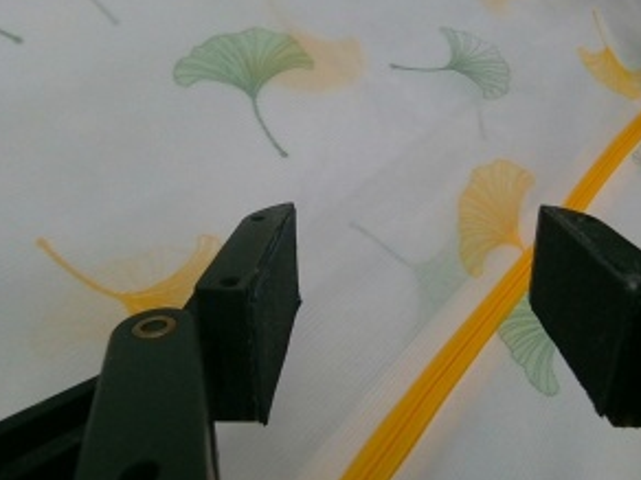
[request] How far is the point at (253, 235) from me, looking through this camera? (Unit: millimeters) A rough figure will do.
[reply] 92
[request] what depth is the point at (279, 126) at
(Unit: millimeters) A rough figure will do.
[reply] 190
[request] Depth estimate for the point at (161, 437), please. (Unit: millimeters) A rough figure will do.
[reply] 53
